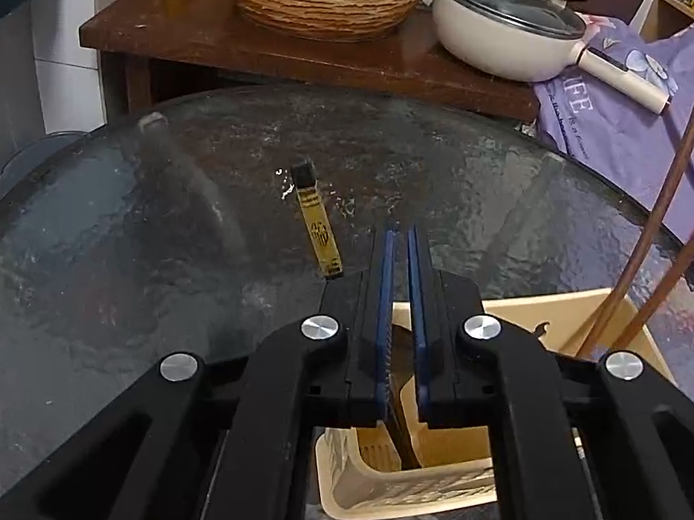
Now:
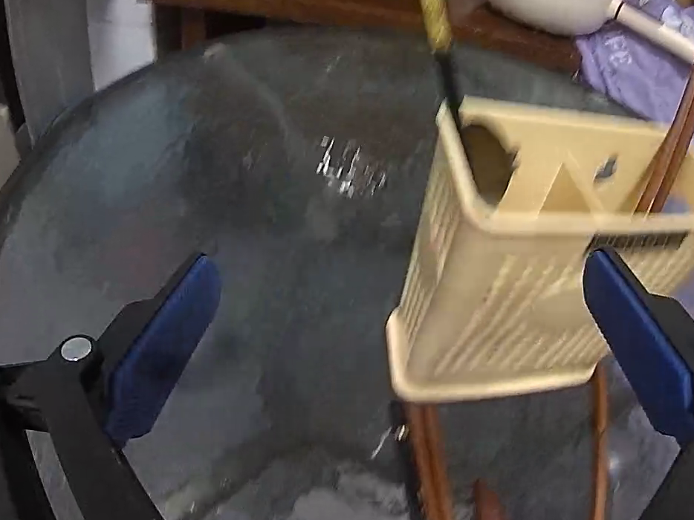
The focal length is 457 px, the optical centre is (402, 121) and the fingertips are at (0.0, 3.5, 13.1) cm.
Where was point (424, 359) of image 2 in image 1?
[347, 492]
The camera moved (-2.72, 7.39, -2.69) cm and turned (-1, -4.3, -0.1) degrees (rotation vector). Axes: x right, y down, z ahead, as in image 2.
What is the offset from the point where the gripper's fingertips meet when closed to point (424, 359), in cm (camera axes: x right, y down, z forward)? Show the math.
Match in image 1: (347, 492)
Lens distortion: too large to triangulate
Estimated depth ≈ 20.1 cm
Right of the camera ≈ 1.1 cm
Down from the camera ≈ 11.6 cm
Offset = (right, down, depth) - fingertips = (1.1, 11.6, 20.1) - (0.0, 3.5, 13.1) = (1.1, 8.1, 7.0) cm
If I closed now, would that point be between the fingertips? no
